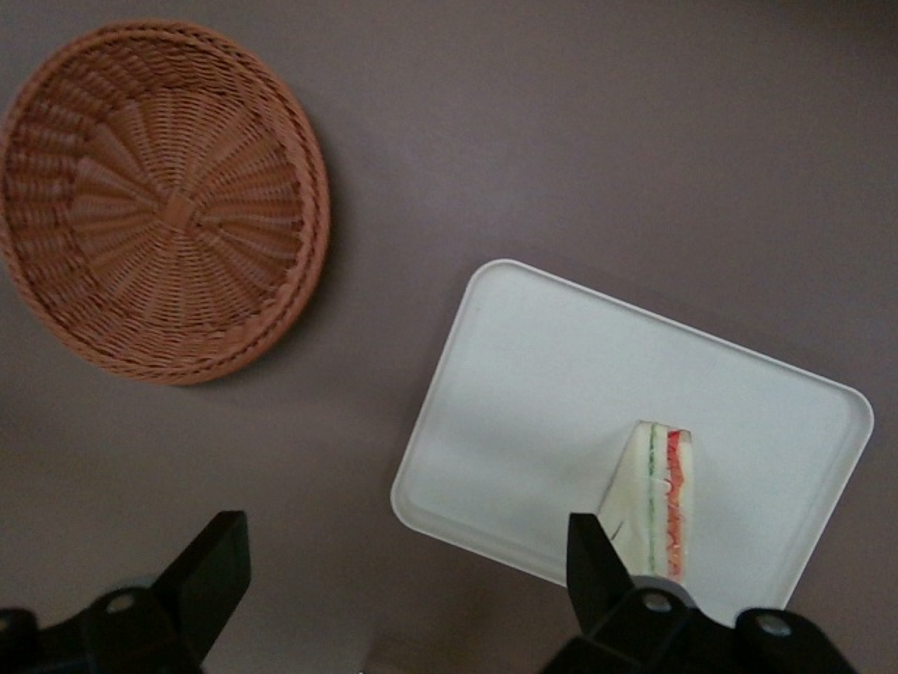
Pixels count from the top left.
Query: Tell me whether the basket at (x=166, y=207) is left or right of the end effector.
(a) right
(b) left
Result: b
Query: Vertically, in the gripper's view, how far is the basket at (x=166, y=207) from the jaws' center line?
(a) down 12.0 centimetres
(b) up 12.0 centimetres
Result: b
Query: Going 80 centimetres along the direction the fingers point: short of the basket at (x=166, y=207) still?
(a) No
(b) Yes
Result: a
